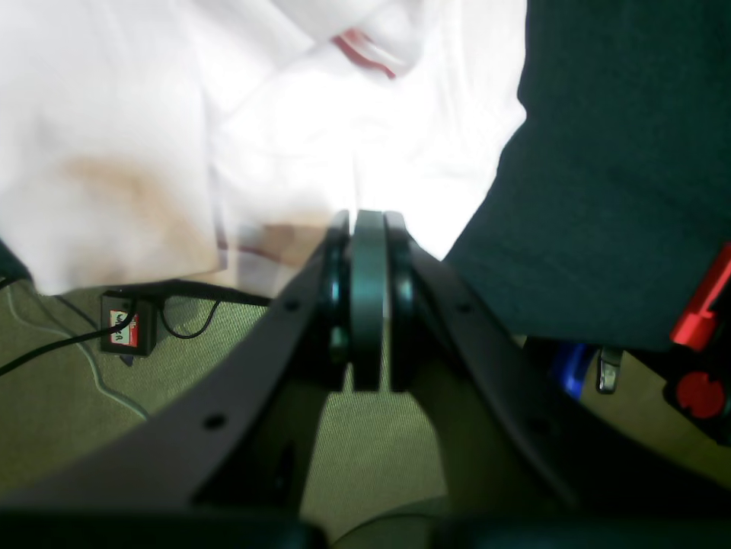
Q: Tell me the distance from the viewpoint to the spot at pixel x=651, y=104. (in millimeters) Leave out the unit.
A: 167
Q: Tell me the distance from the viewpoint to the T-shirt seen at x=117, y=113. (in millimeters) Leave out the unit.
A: 131
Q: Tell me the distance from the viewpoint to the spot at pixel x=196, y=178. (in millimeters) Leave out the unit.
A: 134
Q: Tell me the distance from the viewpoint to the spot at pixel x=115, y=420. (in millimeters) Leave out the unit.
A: 1041
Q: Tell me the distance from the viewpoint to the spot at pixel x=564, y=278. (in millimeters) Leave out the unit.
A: 191
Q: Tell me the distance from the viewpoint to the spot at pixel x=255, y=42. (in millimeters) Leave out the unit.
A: 131
